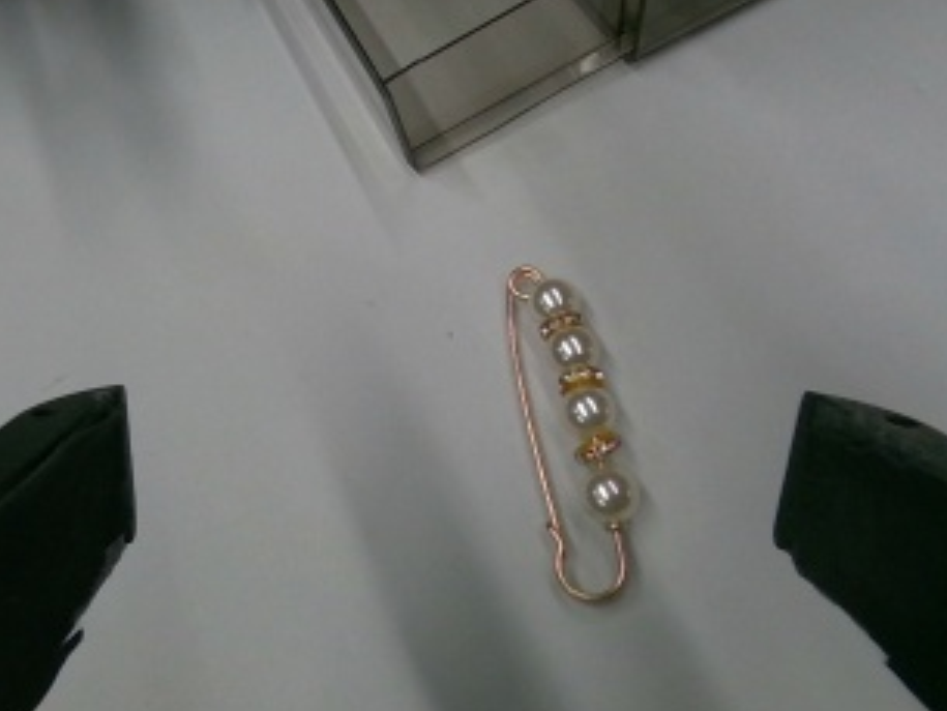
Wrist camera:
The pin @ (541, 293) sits 15.7cm from the camera.
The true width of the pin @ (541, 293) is 1.7cm.
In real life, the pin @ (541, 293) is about 7.3cm long.
